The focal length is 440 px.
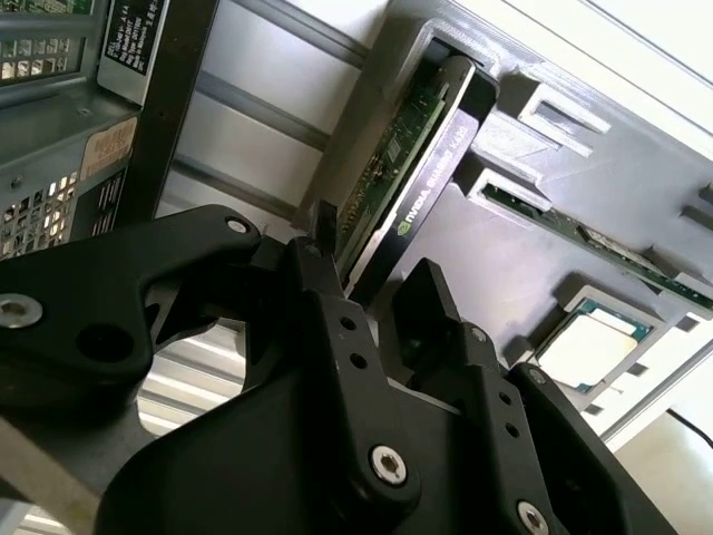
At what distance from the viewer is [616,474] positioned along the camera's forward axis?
86 millimetres

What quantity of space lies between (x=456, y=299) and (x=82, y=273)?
0.629 ft

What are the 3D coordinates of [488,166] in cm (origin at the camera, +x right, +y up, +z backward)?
(5.5, 4.2, -18.3)

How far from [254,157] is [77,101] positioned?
7.3cm

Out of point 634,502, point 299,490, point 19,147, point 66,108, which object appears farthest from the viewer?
point 66,108

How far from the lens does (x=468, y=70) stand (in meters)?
0.118

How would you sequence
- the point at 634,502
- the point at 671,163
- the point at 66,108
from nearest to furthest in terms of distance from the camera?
the point at 634,502, the point at 66,108, the point at 671,163

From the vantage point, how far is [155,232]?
0.092 m

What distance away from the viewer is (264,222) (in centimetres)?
22.0

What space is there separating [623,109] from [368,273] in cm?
14.2

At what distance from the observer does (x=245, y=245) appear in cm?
10.8

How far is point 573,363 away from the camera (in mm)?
238

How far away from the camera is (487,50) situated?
17.9 cm

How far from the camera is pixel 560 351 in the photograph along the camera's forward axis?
234 millimetres

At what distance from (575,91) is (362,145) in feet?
0.306

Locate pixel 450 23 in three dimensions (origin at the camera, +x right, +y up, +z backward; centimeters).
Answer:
(3.8, 9.6, -17.3)

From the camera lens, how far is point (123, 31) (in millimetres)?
161

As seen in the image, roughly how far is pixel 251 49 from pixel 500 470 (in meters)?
0.178

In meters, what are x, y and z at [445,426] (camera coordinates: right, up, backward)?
(0.017, -0.031, -0.085)

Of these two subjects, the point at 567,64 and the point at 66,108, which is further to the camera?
the point at 567,64

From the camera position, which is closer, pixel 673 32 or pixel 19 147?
pixel 19 147

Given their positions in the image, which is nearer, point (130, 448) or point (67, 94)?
point (130, 448)

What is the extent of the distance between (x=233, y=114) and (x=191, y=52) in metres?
0.032
